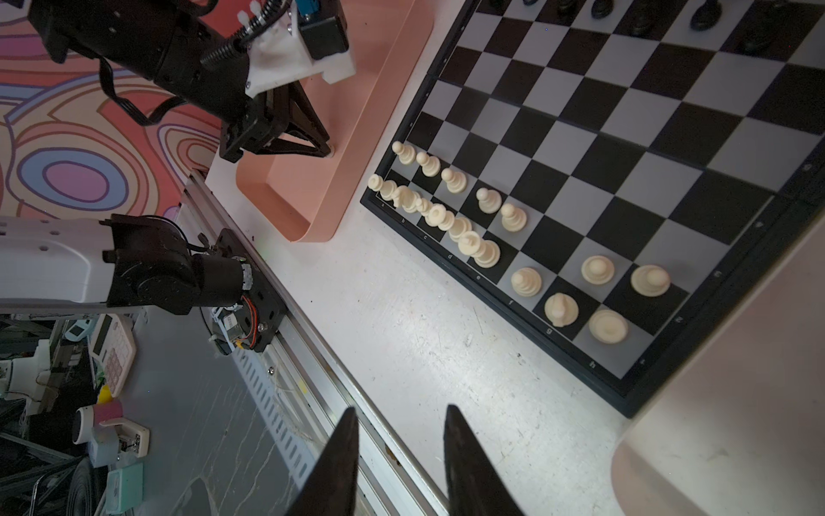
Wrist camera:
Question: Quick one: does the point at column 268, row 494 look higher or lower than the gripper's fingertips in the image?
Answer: The point at column 268, row 494 is lower in the image.

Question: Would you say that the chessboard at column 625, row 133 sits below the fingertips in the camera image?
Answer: No.

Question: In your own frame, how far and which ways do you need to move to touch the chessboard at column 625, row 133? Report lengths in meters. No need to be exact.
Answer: Shift 0.14 m right, 0.07 m up and 0.12 m forward.

